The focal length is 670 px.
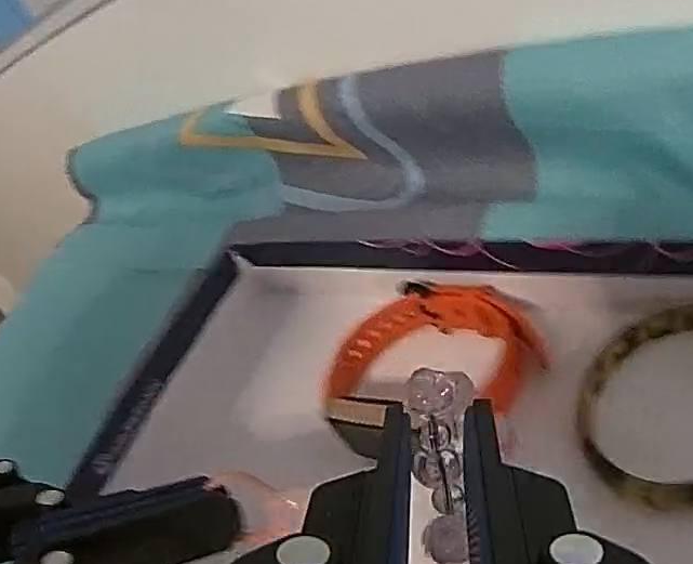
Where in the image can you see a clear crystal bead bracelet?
(436, 404)

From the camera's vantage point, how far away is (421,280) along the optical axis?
237 mm

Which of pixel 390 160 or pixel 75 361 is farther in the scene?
pixel 75 361

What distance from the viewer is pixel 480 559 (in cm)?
7.8

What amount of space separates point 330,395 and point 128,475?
102mm

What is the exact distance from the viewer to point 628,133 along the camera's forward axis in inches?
9.31

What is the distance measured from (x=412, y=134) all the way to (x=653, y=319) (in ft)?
0.535

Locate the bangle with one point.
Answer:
[690, 419]

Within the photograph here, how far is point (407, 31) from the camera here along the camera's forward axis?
0.952 feet

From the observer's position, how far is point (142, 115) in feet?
1.555

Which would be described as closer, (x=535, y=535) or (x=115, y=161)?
(x=535, y=535)

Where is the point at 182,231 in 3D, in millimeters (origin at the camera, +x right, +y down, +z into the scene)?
(-109, -33, 427)

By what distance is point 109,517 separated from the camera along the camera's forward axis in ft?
0.484

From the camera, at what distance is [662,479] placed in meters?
0.154

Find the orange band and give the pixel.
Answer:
(430, 342)

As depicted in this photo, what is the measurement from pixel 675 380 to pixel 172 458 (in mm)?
188

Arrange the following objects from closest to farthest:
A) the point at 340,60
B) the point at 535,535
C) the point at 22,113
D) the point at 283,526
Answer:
1. the point at 535,535
2. the point at 283,526
3. the point at 340,60
4. the point at 22,113

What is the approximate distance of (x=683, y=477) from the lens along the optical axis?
0.494 feet

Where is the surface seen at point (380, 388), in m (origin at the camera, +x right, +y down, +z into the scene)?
(0.011, 0.037, 0.228)

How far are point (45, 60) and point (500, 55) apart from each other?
0.400 m
